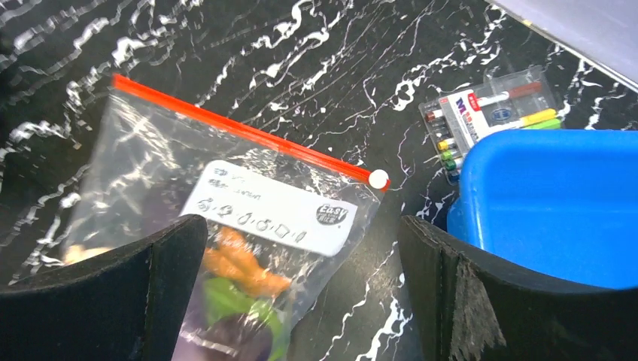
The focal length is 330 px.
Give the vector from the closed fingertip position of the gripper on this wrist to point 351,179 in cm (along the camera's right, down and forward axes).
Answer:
(4.3, -2.2, 20.7)

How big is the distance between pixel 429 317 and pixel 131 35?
463mm

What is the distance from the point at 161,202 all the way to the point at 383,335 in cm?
27.0

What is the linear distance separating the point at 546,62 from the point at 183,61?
1.449 feet

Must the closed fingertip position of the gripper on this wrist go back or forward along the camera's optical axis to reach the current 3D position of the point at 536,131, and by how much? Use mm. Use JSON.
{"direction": "forward", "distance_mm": 89}

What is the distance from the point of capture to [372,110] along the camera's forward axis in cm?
37.9

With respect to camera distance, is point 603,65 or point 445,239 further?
point 603,65

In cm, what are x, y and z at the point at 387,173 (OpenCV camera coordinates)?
(7.5, -1.2, 36.0)

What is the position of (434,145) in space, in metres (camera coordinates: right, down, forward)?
(0.129, -0.043, 0.367)

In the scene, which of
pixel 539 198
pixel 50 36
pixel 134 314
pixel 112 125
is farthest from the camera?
pixel 50 36

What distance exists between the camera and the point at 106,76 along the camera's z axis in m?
0.391

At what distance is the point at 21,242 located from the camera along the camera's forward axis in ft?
1.128

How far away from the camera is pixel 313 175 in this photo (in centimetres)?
35.8

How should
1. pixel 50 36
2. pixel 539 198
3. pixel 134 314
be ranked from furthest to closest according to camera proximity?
1. pixel 50 36
2. pixel 539 198
3. pixel 134 314

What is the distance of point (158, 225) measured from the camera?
1.141 feet

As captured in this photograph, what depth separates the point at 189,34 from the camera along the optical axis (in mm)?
404

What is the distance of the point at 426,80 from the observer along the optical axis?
15.27 inches

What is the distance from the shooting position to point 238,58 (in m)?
0.396

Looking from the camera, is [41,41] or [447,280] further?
[41,41]

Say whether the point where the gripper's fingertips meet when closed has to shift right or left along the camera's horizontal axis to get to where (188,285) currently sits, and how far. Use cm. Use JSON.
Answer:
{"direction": "left", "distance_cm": 4.3}

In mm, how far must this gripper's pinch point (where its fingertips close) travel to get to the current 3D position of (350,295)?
208

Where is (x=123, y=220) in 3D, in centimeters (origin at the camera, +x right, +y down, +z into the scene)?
(-21.1, 4.0, 34.9)

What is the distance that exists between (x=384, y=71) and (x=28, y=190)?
426 mm

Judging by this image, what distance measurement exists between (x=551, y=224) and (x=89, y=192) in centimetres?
50.2

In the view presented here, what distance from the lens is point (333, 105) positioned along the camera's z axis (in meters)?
0.380

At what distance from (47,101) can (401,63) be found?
425 mm

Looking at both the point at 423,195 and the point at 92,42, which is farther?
the point at 92,42
